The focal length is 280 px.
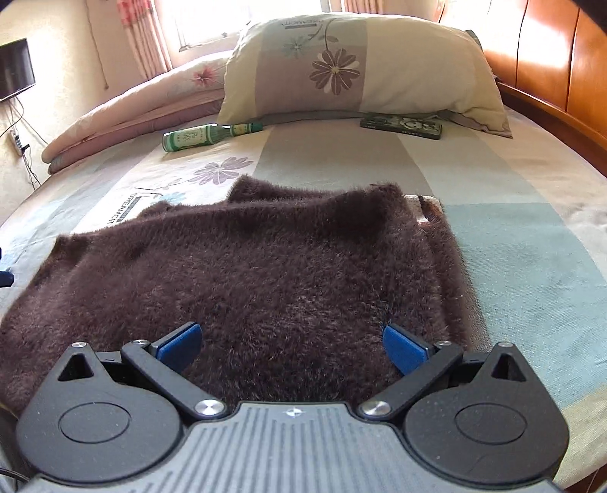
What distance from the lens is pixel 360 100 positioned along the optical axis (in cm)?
57.2

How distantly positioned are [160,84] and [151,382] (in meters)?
1.105

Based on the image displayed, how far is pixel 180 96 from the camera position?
0.833 metres

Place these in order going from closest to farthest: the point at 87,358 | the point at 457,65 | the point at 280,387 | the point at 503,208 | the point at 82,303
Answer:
the point at 87,358
the point at 280,387
the point at 82,303
the point at 503,208
the point at 457,65

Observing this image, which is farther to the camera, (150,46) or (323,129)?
(150,46)

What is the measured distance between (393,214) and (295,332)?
132 mm

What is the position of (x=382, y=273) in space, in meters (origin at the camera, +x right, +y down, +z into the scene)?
(0.062, 0.009, 0.190)

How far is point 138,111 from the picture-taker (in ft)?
2.900

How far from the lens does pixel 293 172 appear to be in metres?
0.422

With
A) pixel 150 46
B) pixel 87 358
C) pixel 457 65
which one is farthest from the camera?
pixel 150 46

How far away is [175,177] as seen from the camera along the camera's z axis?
49.9 cm

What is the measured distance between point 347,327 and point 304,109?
2.040 ft

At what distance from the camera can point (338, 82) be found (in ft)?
1.832

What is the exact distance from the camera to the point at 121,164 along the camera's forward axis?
0.695 metres

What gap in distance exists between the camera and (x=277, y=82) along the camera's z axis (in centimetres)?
59.5

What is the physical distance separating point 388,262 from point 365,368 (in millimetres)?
82

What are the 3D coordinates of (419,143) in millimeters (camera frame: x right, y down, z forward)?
(240, -224, 470)

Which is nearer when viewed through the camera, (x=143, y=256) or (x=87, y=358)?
(x=87, y=358)

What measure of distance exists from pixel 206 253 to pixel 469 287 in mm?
230

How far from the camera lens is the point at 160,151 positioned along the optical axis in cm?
68.3

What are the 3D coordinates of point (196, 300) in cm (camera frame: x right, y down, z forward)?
(-7.0, 2.9, 19.4)

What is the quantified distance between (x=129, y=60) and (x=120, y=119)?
217.4 cm
